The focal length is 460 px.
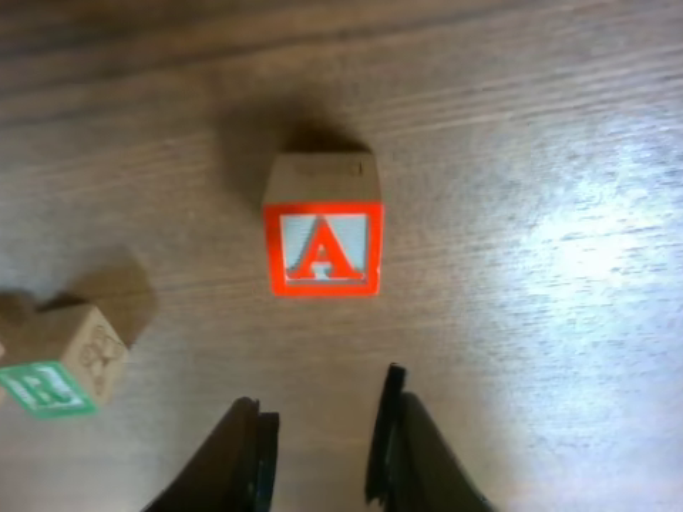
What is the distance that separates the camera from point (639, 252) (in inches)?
6.24

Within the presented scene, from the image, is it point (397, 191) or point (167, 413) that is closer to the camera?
point (397, 191)

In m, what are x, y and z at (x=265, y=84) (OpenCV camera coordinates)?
(-0.021, -0.047, 0.125)

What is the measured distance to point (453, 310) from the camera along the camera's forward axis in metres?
0.17

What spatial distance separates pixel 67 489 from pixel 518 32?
0.32m

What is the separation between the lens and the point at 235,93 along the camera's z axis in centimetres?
12.7

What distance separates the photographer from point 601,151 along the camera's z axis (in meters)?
0.14

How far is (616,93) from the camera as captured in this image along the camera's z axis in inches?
5.07

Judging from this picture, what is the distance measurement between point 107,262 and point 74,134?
0.159 feet

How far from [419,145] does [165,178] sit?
7.8cm

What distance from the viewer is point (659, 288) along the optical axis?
16.7 cm

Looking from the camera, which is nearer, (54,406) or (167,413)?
(54,406)

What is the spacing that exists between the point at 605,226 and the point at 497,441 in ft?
0.38

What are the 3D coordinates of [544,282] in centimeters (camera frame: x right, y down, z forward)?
(6.9, 0.9, 16.6)

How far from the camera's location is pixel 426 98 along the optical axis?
0.13 metres

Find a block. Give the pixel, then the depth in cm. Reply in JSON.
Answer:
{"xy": [325, 245], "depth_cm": 11.9}

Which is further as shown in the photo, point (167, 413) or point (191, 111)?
point (167, 413)

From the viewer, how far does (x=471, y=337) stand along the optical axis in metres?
0.18
